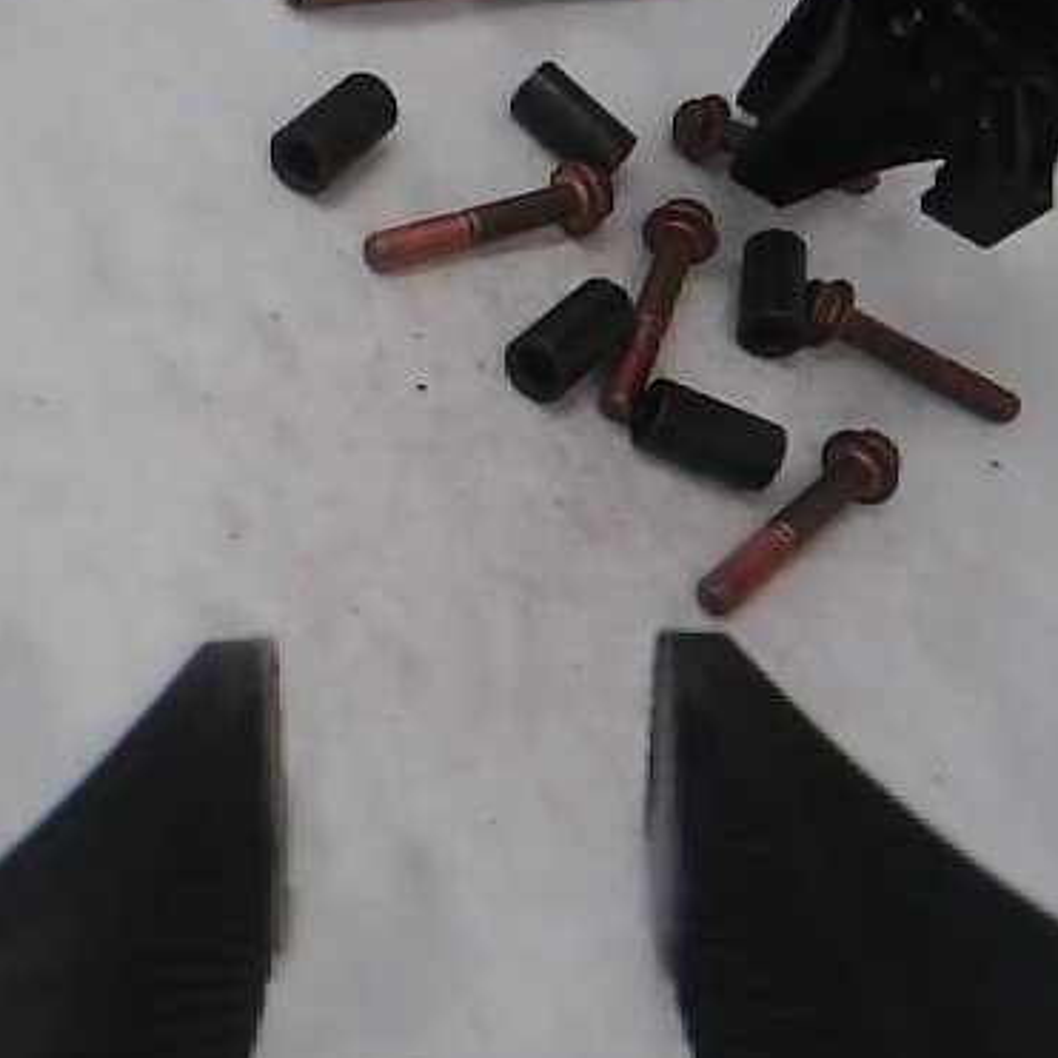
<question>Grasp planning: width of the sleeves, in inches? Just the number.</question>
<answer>0.7</answer>
